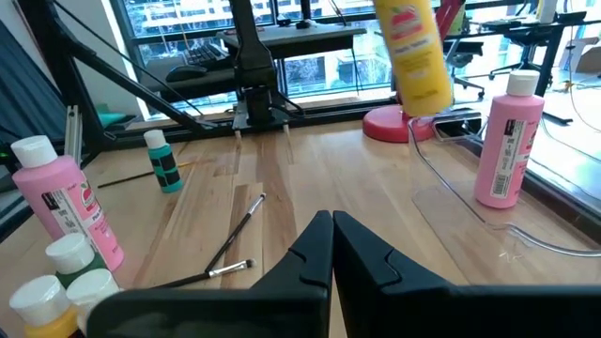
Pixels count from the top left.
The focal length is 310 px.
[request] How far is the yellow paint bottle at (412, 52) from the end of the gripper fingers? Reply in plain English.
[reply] From the end effector fingertips to the yellow paint bottle at (412, 52) it is 9 in.
